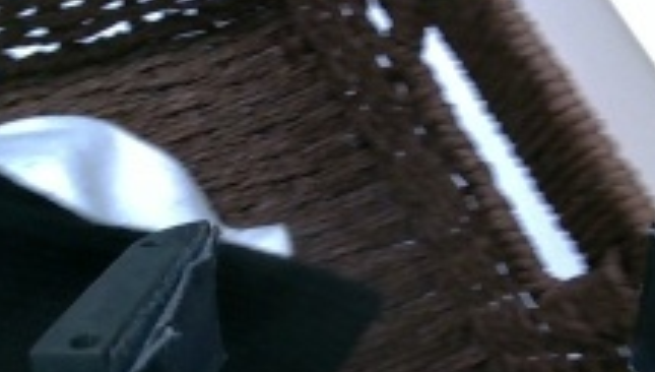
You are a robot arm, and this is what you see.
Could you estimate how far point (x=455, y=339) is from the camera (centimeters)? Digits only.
23.2
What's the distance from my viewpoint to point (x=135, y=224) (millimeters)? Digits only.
195
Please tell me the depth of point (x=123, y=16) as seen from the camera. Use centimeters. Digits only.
26.0
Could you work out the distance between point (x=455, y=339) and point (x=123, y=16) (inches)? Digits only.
6.9
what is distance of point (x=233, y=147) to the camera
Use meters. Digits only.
0.255
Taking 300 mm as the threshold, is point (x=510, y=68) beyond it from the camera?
No
